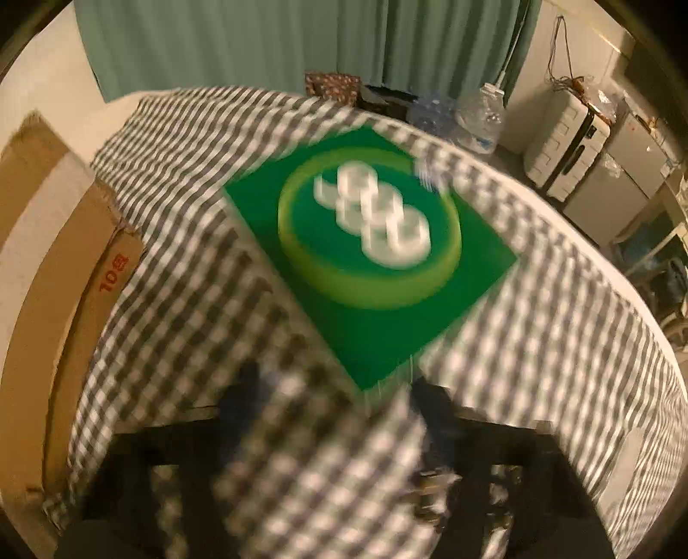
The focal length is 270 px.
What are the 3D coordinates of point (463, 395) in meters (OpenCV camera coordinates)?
(0.066, 0.051, 0.117)

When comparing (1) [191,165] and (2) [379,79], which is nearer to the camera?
(1) [191,165]

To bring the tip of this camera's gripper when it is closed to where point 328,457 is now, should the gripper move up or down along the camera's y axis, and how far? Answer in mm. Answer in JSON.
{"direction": "down", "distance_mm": 42}

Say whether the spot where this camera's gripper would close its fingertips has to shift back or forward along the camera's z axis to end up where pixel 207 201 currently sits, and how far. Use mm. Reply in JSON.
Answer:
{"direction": "forward", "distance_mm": 32}

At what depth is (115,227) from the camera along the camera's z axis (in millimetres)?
129

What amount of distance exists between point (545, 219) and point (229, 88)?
33.7 cm

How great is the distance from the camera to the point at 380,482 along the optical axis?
0.103 meters

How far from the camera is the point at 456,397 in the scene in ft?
0.382

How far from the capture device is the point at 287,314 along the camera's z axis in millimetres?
135

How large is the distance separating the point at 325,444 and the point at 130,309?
0.482ft

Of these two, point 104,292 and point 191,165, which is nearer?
point 104,292

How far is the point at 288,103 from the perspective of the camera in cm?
19.1

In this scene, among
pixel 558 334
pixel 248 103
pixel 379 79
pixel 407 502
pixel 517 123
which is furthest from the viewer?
pixel 379 79

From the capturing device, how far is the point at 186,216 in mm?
160

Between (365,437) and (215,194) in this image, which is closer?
(365,437)

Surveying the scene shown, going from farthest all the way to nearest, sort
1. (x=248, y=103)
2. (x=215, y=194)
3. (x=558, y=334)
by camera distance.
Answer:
1. (x=248, y=103)
2. (x=215, y=194)
3. (x=558, y=334)

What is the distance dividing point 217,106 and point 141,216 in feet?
0.451

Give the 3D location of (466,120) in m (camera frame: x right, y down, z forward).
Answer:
(0.583, -0.761, 0.872)

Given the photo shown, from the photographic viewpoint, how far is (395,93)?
1.350 metres

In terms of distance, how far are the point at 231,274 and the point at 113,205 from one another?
103mm

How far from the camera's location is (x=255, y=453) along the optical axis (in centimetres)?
10.9

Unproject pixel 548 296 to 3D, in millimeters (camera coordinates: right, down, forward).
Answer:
(142, 1, 132)

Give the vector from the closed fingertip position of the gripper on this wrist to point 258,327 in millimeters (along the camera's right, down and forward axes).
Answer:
(-38, -17, 2)

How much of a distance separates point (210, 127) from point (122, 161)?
0.389 feet

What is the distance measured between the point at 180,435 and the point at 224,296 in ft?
0.292

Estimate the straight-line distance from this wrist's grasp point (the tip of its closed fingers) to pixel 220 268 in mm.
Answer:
84

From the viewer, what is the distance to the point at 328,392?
0.121 meters
